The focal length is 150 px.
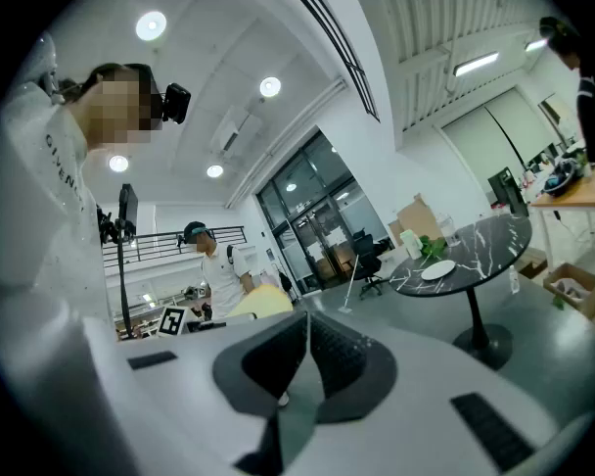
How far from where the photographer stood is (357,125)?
314.6 centimetres

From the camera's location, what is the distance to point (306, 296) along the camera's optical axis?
491.9 cm

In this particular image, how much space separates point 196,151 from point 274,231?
12.712ft

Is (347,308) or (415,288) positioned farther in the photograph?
(347,308)

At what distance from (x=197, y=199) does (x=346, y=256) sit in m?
5.633

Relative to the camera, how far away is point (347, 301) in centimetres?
267.3

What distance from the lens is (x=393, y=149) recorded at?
2.771 meters

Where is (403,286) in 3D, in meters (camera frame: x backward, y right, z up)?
(-0.563, 0.484, -0.224)

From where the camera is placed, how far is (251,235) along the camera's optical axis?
19.208 feet

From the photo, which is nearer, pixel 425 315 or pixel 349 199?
pixel 425 315

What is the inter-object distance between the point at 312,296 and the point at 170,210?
5.601m

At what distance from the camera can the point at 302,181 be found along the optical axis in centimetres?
474.2

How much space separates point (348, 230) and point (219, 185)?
532.8 cm

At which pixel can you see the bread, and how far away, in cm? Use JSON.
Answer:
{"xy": [260, 302], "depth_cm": 25.9}

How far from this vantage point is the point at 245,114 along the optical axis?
3.360 metres

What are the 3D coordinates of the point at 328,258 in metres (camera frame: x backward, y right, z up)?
(-4.400, 0.940, -0.615)

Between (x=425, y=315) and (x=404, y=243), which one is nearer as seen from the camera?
(x=404, y=243)

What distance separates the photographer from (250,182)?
17.378 feet
